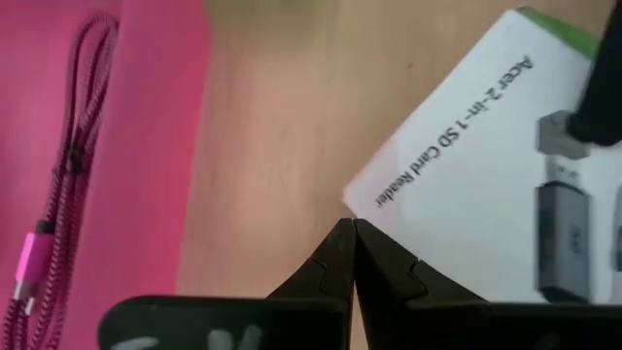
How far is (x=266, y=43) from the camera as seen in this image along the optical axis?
0.484 ft

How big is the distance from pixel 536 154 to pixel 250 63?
119mm

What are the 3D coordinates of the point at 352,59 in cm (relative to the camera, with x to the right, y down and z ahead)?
(1.8, -5.5, 14.6)

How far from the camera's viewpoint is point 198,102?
0.466 feet

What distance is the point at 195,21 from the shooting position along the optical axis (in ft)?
0.447

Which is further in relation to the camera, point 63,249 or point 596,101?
point 63,249

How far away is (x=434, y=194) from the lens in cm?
9.2

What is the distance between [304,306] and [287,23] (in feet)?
0.473

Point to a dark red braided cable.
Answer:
(72,155)

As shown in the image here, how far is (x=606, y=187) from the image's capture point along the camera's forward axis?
8.4 cm

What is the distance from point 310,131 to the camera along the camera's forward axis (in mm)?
142

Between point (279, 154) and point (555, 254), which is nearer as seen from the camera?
point (555, 254)

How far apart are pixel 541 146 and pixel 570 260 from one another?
31 mm

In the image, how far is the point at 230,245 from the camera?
13.6 centimetres

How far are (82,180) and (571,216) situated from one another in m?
0.177

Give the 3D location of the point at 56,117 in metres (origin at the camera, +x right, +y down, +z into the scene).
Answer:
(-0.117, -0.028, 0.142)

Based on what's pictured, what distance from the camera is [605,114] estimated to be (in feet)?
0.275

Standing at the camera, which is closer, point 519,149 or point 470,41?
point 519,149
